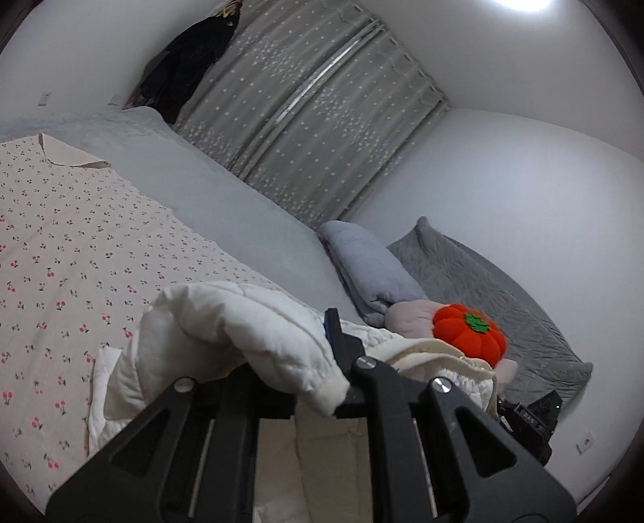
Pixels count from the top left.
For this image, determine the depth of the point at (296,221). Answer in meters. 1.576m
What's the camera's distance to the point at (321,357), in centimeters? 7.5cm
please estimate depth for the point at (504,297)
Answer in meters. 1.085m
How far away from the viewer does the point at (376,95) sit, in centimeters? 214.2cm
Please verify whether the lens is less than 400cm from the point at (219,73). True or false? true
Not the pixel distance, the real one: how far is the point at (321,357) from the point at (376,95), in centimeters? 277.5cm
